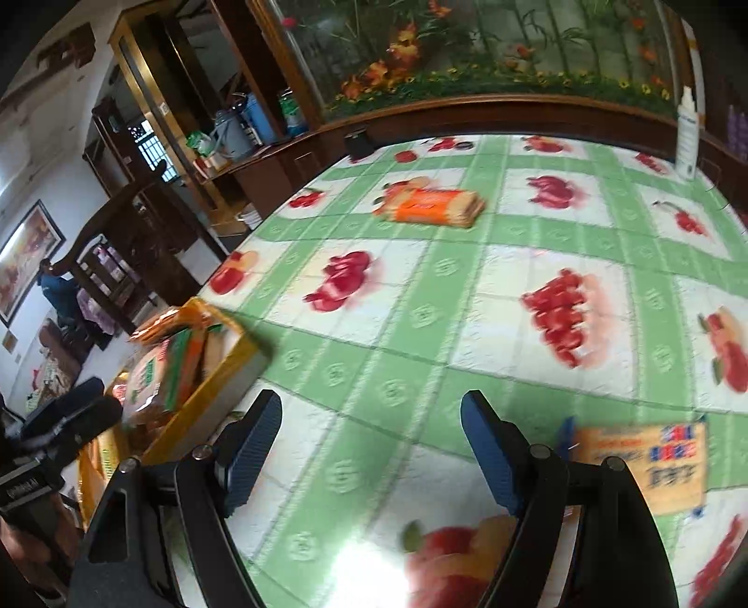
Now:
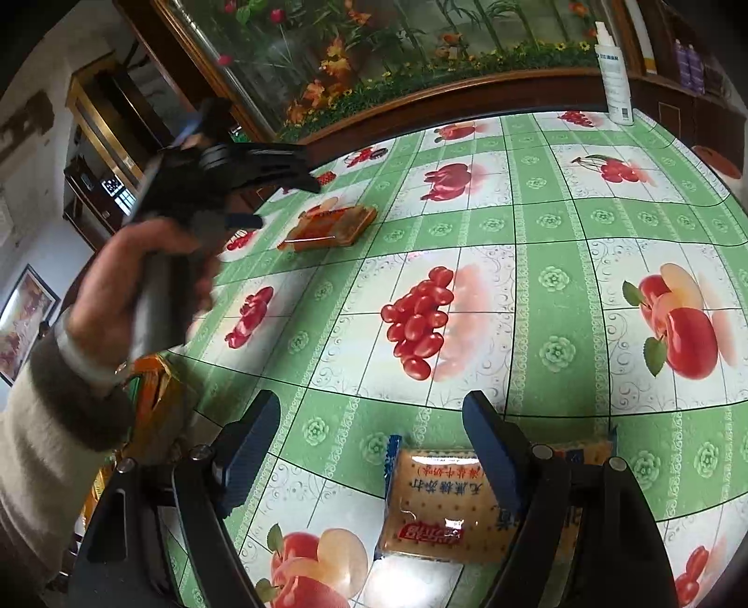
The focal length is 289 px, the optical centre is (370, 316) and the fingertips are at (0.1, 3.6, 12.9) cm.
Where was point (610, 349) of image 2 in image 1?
[694, 361]
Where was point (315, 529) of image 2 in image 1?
[469, 519]
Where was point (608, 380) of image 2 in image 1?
[694, 382]
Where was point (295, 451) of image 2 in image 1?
[439, 434]
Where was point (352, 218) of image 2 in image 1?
[467, 202]
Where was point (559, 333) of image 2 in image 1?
[663, 342]
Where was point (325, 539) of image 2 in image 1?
[484, 530]
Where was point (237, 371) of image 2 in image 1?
[332, 337]
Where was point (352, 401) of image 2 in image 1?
[506, 384]
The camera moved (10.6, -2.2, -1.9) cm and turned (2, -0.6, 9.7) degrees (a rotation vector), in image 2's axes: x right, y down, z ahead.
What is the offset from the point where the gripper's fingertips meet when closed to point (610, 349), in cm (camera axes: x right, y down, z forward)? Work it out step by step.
Same point in image 1: (694, 361)
Lens distortion: too large to triangulate
Depth ≈ 11.9 cm
Right of the camera ≈ 13.4 cm
Down from the camera ≈ 1.9 cm
From the fingertips = (right, down, depth) − fingertips = (13.4, 1.9, 11.9) − (0.1, 3.6, 12.9) = (13.3, -1.7, -1.0) cm
Between the fingers? no
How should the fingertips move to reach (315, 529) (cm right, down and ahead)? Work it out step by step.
Same point in image 1: (469, 519)
Lens distortion: too large to triangulate
Depth ≈ 13.4 cm
Right of the camera ≈ -3.3 cm
Down from the camera ≈ 12.6 cm
From the fingertips = (right, down, depth) − fingertips = (-3.3, 12.6, 13.4) − (0.1, 3.6, 12.9) = (-3.4, 9.0, 0.5) cm
Between the fingers? no
